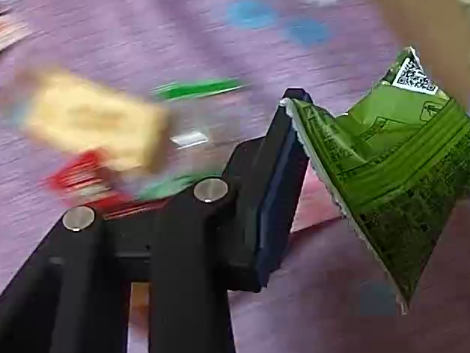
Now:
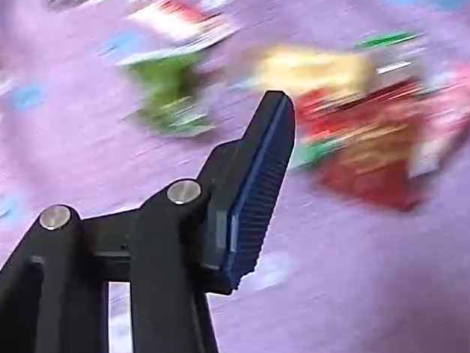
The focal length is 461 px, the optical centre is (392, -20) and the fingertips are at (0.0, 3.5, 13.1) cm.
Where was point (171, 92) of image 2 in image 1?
out of view
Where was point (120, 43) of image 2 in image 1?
out of view
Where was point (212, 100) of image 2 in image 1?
out of view
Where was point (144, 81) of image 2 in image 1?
out of view
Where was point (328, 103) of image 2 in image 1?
[100, 176]
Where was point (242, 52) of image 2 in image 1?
[21, 73]
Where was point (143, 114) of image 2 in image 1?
out of view
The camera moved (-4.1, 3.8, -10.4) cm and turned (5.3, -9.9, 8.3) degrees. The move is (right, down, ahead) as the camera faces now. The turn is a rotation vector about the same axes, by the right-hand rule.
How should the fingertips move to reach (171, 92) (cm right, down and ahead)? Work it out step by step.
Same point in image 1: out of view, so can't triangulate
Depth ≈ 23.6 cm
Right of the camera ≈ -12.6 cm
Down from the camera ≈ 6.4 cm
From the fingertips = (right, down, depth) - fingertips = (-12.6, 6.4, 23.6) - (0.0, 3.5, 13.1) = (-12.6, 2.9, 10.5) cm
Between the fingers? no
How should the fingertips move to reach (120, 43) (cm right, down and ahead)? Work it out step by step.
Same point in image 1: out of view, so can't triangulate
Depth ≈ 29.8 cm
Right of the camera ≈ -20.2 cm
Down from the camera ≈ 4.7 cm
From the fingertips = (right, down, depth) - fingertips = (-20.2, 4.7, 29.8) - (0.0, 3.5, 13.1) = (-20.2, 1.2, 16.7) cm
Between the fingers? no
